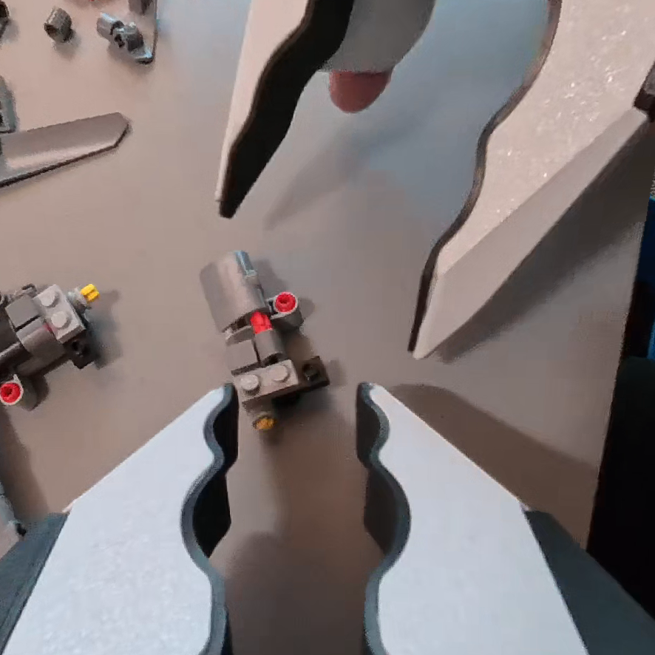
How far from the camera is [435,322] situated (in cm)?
14.2

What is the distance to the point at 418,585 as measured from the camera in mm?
75

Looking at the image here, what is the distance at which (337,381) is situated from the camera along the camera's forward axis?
0.17 metres

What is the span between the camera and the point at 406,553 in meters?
0.08

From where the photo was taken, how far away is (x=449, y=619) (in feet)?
0.23

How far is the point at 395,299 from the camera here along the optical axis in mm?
183
